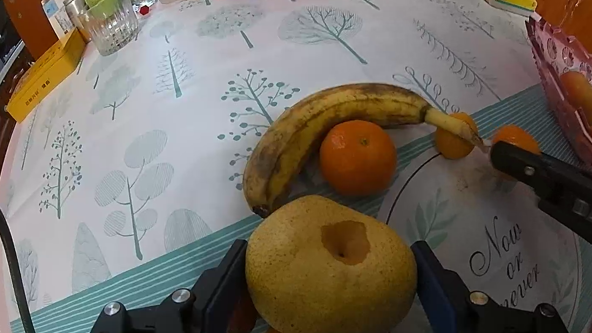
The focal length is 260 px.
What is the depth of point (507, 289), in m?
0.133
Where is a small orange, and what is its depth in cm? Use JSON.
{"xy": [357, 153], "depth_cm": 13.5}
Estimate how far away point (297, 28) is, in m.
0.241
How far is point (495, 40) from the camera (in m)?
0.267
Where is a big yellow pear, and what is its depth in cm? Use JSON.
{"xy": [332, 277], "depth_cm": 8.0}
